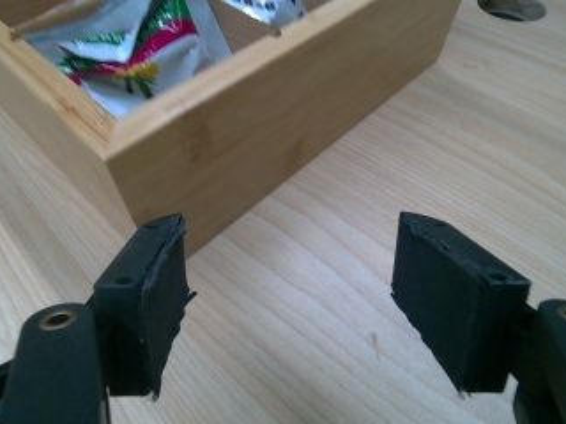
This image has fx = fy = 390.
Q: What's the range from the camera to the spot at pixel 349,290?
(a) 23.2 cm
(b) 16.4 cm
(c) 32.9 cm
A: (b) 16.4 cm
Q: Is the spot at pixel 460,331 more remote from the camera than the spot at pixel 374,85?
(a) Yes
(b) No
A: (b) No
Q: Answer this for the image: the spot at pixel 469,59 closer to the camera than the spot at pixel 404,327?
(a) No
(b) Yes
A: (a) No
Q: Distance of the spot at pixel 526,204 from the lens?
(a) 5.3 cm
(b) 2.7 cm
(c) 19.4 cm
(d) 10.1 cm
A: (c) 19.4 cm
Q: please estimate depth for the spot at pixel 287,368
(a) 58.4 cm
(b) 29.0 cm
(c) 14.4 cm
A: (c) 14.4 cm
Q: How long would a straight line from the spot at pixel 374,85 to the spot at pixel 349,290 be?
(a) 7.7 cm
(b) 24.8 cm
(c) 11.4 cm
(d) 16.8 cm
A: (c) 11.4 cm
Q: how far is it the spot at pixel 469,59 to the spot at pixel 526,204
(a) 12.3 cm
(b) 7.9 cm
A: (a) 12.3 cm
